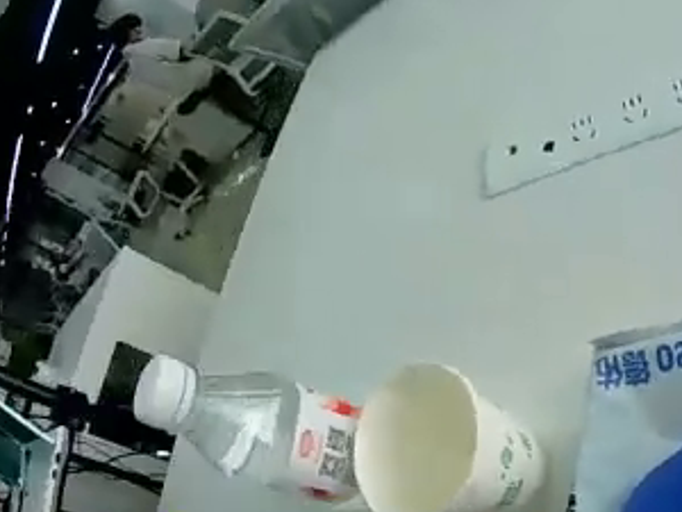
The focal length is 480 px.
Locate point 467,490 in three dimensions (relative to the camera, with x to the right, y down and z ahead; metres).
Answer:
(0.052, 0.093, 0.173)

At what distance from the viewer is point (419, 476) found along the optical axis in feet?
0.638

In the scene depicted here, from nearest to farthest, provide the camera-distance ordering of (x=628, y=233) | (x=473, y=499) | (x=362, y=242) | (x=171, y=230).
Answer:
1. (x=473, y=499)
2. (x=628, y=233)
3. (x=362, y=242)
4. (x=171, y=230)

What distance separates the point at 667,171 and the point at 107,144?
5403 millimetres

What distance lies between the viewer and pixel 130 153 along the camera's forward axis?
4.801 meters

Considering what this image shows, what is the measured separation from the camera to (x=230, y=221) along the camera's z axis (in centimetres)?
346.7

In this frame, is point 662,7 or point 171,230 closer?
point 662,7

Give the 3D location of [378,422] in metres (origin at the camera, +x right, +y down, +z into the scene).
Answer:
(0.019, 0.081, 0.227)

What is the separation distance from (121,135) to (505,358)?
5293mm

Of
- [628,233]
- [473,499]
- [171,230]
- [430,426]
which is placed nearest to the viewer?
[473,499]

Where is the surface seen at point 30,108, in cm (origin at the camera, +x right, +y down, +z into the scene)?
(-361.4, -186.3, 464.9)

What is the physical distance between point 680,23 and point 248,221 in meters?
0.659

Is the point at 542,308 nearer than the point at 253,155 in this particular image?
Yes

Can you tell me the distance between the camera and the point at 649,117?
27.4 cm

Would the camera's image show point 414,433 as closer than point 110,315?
Yes

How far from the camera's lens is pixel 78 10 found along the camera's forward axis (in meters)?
4.464

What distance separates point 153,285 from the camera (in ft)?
6.437

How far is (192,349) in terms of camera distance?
2.012 meters

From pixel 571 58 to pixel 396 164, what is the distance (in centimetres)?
21.2

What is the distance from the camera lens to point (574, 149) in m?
0.317

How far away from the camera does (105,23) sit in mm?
4625

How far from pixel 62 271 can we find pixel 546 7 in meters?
5.667

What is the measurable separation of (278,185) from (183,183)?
411.7cm
